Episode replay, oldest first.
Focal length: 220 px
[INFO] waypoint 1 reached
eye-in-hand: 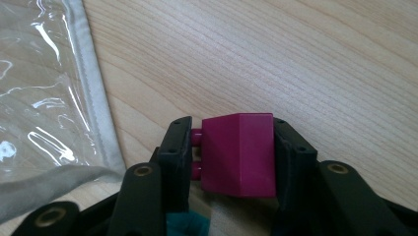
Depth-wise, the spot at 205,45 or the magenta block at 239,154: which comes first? the magenta block at 239,154
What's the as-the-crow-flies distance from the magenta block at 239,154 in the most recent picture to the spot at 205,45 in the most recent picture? 7 cm
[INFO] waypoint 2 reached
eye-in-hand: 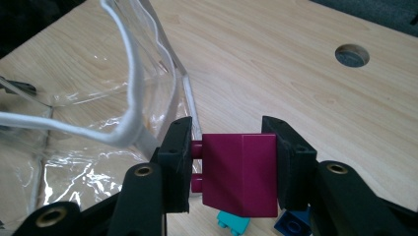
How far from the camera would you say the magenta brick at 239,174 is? 8 cm
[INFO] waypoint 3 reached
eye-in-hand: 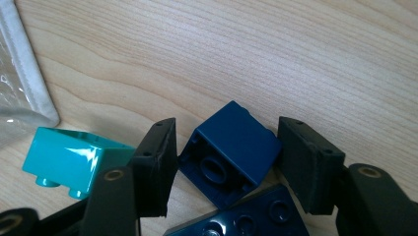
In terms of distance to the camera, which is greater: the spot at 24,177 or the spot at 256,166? the spot at 24,177
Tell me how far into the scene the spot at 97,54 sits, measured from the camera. 13 cm
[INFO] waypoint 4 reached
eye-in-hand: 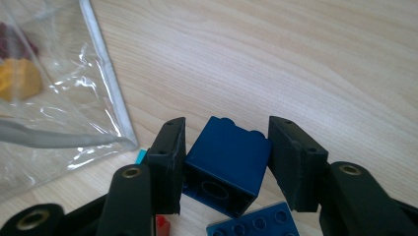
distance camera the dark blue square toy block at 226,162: 9 cm
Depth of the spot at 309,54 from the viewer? 20 cm
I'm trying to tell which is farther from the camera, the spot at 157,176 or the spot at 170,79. the spot at 170,79
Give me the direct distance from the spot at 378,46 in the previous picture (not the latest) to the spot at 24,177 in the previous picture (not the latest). 20 cm
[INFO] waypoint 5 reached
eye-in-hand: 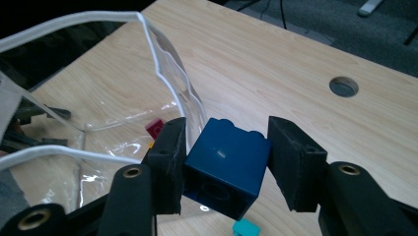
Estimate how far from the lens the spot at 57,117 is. 38 cm
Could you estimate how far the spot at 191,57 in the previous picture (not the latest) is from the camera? 21 cm
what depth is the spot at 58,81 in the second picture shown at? 39 cm
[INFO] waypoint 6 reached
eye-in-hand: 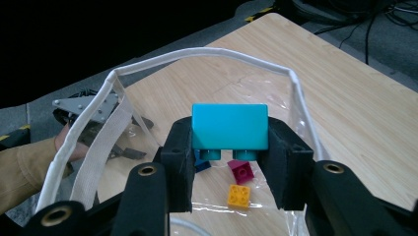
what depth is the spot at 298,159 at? 7 cm
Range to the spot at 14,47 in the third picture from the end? 23 cm
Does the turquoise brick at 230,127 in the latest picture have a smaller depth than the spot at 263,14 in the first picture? yes
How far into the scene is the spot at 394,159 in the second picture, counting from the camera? 26 cm
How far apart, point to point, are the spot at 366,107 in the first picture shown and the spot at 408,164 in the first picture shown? 3 cm
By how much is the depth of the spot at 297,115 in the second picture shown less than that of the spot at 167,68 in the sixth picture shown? 24 cm
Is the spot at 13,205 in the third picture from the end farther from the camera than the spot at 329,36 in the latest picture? no
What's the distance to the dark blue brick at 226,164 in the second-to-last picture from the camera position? 9 cm
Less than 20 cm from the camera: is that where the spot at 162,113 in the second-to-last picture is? no
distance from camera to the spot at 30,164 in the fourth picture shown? 20 cm
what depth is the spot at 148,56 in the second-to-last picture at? 51 cm
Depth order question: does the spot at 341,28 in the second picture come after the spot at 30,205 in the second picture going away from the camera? yes
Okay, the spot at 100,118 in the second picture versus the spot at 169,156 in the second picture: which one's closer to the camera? the spot at 169,156 in the second picture
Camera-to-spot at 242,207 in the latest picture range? 32 cm
